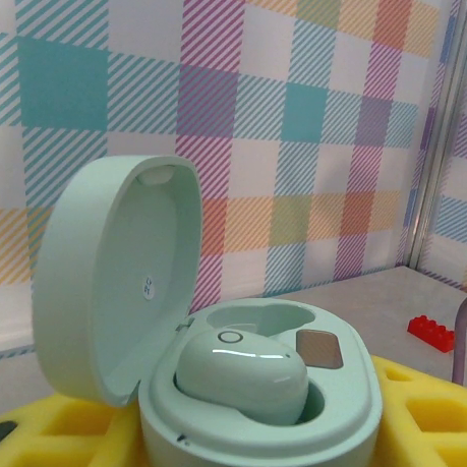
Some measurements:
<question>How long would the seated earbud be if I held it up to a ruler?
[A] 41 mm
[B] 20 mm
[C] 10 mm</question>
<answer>B</answer>
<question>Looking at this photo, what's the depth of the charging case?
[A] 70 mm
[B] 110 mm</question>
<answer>A</answer>
